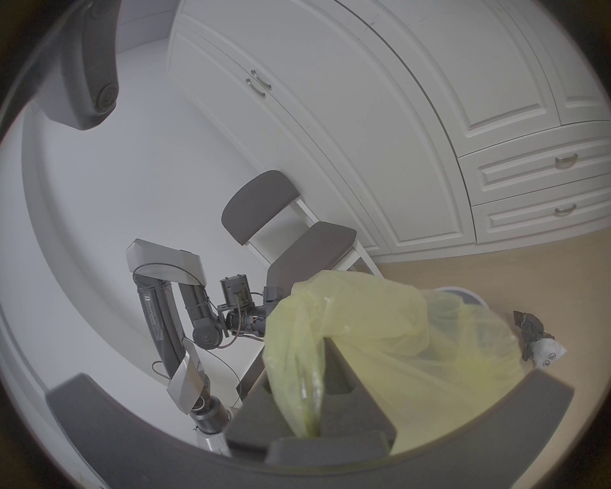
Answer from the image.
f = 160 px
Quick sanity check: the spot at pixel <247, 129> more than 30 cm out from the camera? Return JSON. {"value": true}
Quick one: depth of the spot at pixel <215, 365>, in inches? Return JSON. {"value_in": 29.2}
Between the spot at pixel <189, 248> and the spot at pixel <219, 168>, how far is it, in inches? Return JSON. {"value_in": 18.8}
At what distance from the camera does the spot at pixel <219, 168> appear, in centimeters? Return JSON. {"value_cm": 82.2}
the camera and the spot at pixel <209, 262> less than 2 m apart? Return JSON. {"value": true}
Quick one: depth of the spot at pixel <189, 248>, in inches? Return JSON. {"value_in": 30.4}
